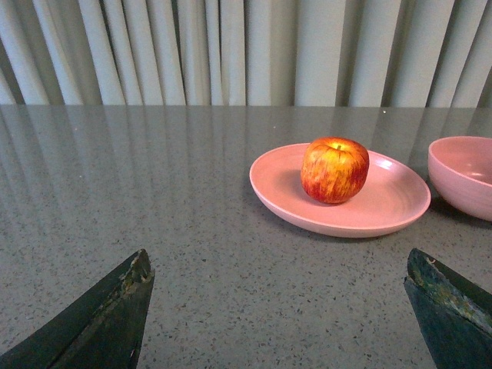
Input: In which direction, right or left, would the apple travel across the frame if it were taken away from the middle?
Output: Right
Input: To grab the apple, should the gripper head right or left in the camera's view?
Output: Right
